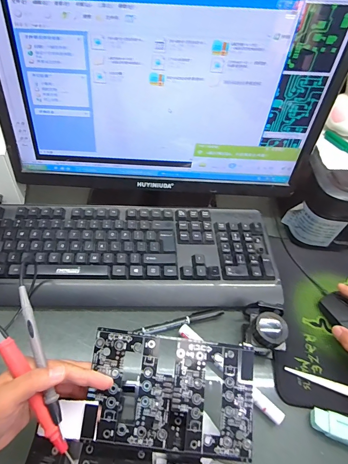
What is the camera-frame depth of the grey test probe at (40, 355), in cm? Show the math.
Opposite edges: (22, 285), (58, 425)
Physical size parallel to the image plane: about 13.7 cm
Size in the image = sqrt((58 - 22)^2 + (425 - 285)^2) = 145 px
Focal length: about 300 px
Depth = focal length * physical size / size in the image = 300 * 13.7 / 145 = 28.3 cm
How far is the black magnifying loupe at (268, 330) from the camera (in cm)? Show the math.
Opposite edges: (265, 304), (265, 356)
Physical size parallel to the image plane: about 6.6 cm
Size in the image = 356 - 304 = 52 px
Depth = focal length * physical size / size in the image = 300 * 6.6 / 52 = 38.1 cm
